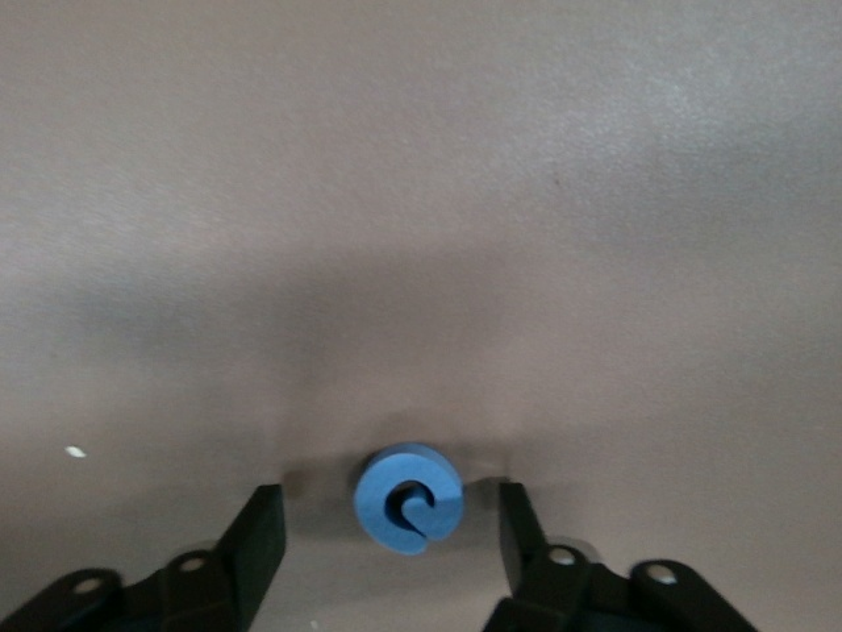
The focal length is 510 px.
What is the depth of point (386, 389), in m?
0.15
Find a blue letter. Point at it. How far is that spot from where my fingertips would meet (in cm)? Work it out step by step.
Where the fingertips would meet: at (390, 503), depth ≈ 16.4 cm
Blue letter: at (409, 497), depth ≈ 15.1 cm
Forward = object depth − fingertip depth = 15.1 − 16.4 = -1.3 cm
Right of the fingertips ≈ 0.7 cm
Down from the fingertips ≈ -0.7 cm
Total distance = √(forward² + right² + down²) = √((-1.3)² + 0.7² + (-0.7)²) = 1.6 cm
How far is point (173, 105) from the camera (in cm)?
14.0
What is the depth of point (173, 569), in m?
0.11
